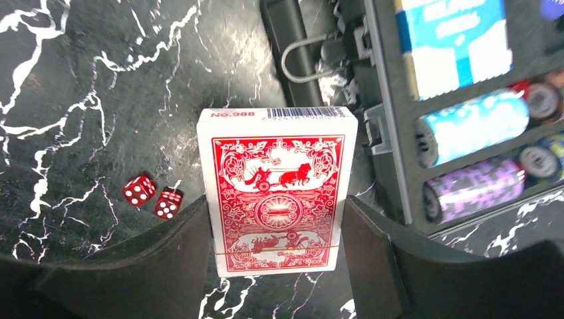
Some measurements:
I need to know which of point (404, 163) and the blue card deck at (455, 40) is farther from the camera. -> Point (404, 163) is more distant.
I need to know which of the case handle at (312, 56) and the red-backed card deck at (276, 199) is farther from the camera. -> The case handle is more distant.
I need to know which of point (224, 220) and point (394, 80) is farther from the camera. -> Point (394, 80) is more distant.
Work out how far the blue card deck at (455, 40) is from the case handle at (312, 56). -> About 93 mm, straight-line.
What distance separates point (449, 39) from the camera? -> 180 mm, roughly.
